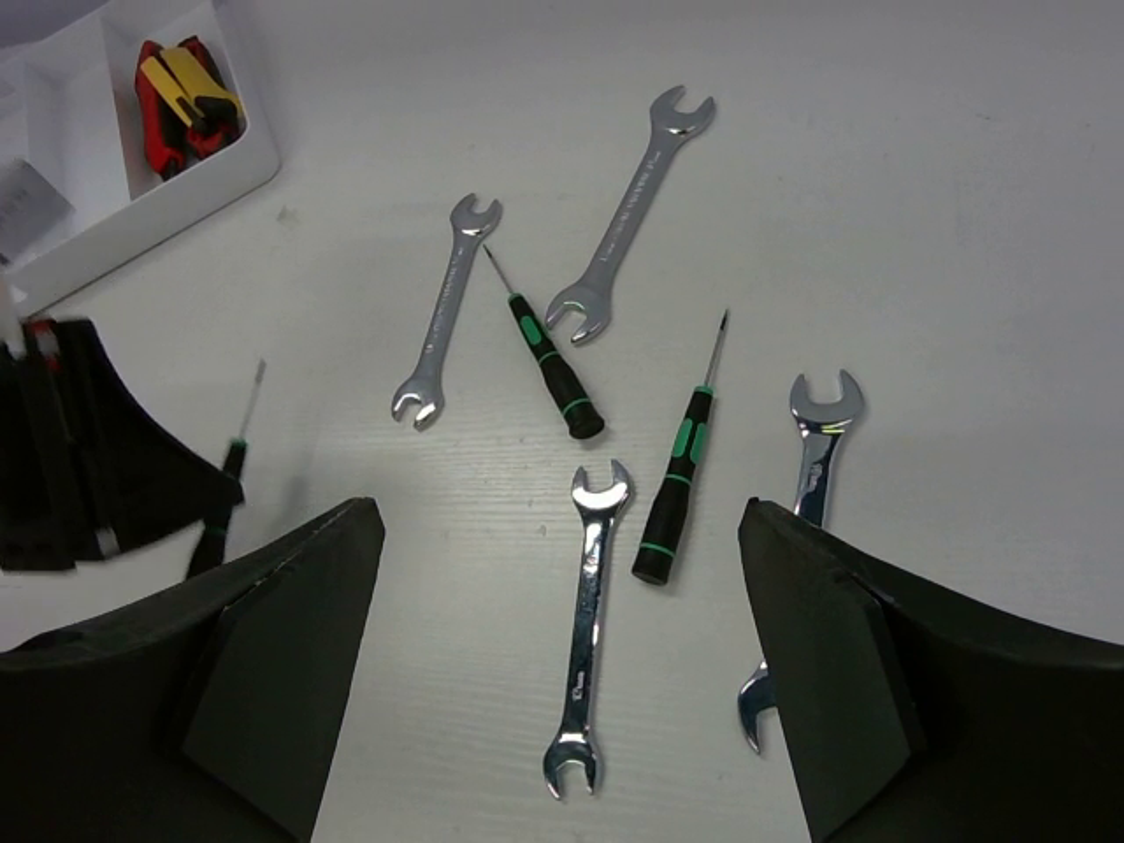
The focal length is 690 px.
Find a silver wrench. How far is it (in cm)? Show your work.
Position in the image: (599, 508)
Endpoints: (572, 762), (601, 492)
Span in the image = √((601 - 572)² + (762 - 492)²) = 272 px
Real span ≈ 11.9 cm
Distance = focal length × real span / span in the image = 690 × 11.9 / 272 = 30.2 cm
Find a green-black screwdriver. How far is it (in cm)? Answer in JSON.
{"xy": [673, 499], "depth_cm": 31.3}
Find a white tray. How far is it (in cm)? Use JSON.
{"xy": [67, 100], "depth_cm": 60.6}
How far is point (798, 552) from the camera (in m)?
0.110
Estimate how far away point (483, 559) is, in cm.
33.9
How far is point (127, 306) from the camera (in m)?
0.485
